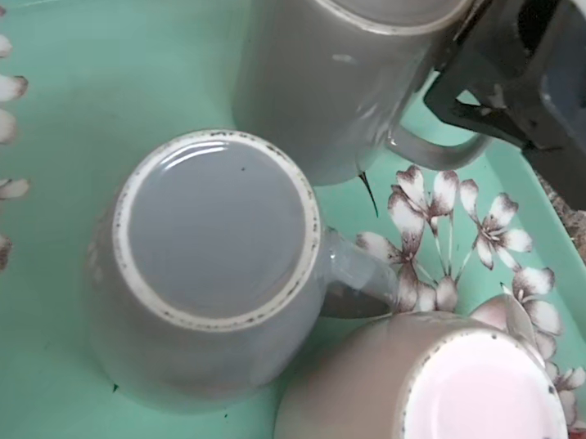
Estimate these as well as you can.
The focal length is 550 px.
Next: the point at [41, 42] or the pink mug at [471, 420], which is closer to the camera? Answer: the pink mug at [471, 420]
Give the depth of the tray at [3, 394] relative to the camera. Answer: 22.7 cm
Taking the point at [12, 271] as the closer one, how much farther is the point at [484, 271]? Answer: 3.6 cm
